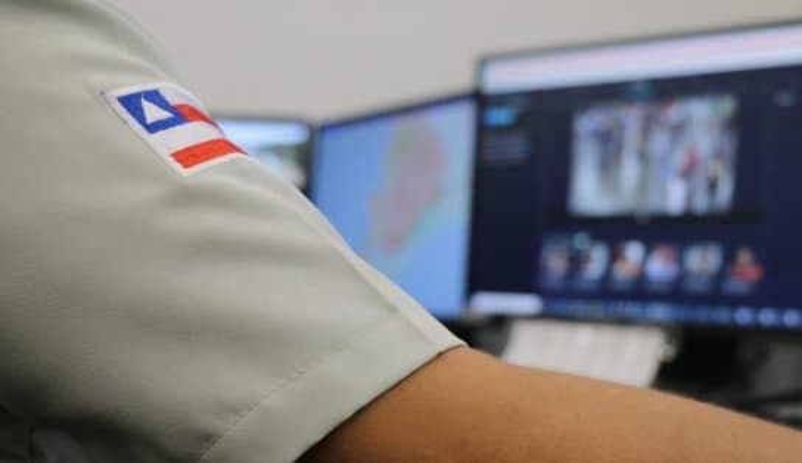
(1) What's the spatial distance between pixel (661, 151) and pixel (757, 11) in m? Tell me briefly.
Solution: Best guess: 0.59 m.
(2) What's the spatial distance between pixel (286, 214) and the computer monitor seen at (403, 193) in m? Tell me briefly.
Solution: Best guess: 1.15 m.
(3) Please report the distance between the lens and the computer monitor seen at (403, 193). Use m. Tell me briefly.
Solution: 2.25 m or so.
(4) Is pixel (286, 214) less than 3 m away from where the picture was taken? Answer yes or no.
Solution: Yes
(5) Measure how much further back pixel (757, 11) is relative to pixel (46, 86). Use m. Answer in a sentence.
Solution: The gap is 1.25 m.
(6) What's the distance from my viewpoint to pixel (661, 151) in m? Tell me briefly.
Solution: Somewhere near 1.86 m.
